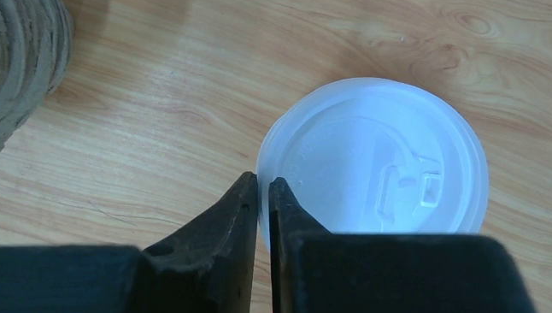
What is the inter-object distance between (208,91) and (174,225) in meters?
0.076

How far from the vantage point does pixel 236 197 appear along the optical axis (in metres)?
0.116

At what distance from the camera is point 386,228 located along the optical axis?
174 mm

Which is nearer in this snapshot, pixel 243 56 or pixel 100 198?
pixel 243 56

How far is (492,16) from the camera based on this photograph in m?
0.153

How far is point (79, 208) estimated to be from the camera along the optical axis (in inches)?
7.81

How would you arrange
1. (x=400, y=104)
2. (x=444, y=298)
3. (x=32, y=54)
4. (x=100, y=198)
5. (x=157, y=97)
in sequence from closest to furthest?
(x=444, y=298)
(x=32, y=54)
(x=400, y=104)
(x=157, y=97)
(x=100, y=198)

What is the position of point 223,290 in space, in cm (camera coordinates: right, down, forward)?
(-1.0, 2.6, 7.2)

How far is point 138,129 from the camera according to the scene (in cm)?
18.0

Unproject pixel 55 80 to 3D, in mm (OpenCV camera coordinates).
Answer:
(-78, -27, 128)

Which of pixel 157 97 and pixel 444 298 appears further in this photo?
pixel 157 97

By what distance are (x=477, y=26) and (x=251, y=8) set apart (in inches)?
3.88

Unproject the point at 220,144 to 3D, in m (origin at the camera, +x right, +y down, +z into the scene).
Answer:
(-0.027, -0.006, 0.181)

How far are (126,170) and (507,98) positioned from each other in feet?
0.615

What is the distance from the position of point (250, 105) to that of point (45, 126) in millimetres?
104

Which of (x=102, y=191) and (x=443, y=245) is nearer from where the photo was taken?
(x=443, y=245)

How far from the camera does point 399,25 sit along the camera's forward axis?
0.156m

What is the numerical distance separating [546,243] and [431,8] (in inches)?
5.40

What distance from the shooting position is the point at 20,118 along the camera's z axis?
0.127 meters

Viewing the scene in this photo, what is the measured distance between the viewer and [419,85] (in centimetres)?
16.5

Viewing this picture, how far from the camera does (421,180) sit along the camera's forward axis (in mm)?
164

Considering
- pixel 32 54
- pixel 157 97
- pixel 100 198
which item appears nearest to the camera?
pixel 32 54

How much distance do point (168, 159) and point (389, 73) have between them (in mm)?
114
